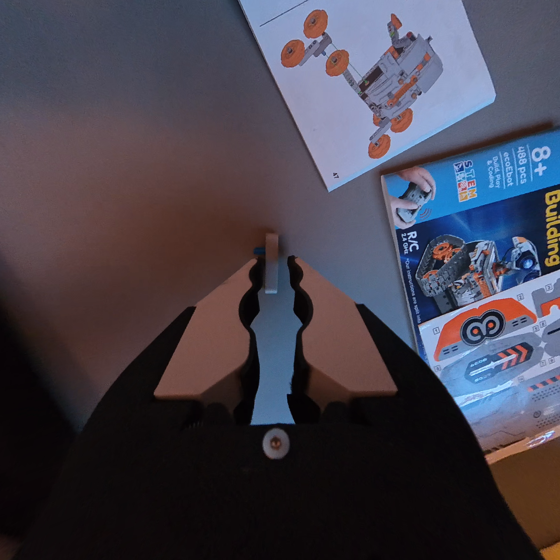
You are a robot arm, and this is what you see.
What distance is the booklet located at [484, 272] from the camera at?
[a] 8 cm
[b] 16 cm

[b]

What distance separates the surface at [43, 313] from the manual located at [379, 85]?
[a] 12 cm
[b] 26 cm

[b]

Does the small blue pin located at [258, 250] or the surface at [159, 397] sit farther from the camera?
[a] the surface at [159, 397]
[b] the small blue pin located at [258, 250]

[b]

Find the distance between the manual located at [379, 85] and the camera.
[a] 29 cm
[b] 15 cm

[b]

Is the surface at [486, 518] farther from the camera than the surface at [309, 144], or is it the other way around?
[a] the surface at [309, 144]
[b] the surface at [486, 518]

[a]

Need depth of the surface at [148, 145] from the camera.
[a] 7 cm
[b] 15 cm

[b]

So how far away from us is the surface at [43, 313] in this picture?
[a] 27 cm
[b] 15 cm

[b]

